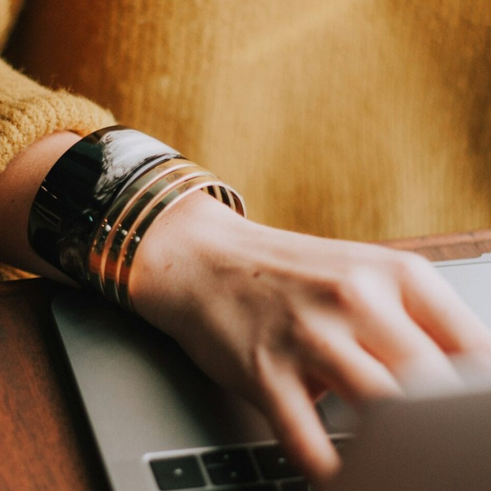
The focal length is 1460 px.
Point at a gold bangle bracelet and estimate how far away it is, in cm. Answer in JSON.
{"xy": [142, 218], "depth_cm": 56.7}
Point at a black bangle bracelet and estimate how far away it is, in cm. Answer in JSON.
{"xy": [87, 194], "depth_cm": 57.5}
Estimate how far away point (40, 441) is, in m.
0.509
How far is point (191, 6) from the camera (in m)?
0.778
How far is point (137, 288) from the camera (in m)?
0.555
